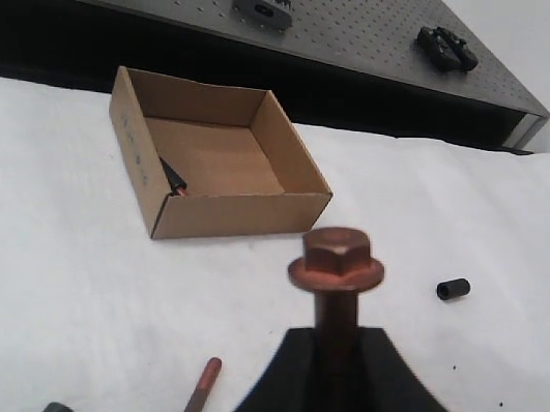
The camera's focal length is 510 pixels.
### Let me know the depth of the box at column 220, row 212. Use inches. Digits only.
15.7

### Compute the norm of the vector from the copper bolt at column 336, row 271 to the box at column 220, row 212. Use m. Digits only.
0.313

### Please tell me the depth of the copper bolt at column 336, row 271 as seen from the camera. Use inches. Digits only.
3.9

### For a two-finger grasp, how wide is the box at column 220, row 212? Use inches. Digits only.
6.2

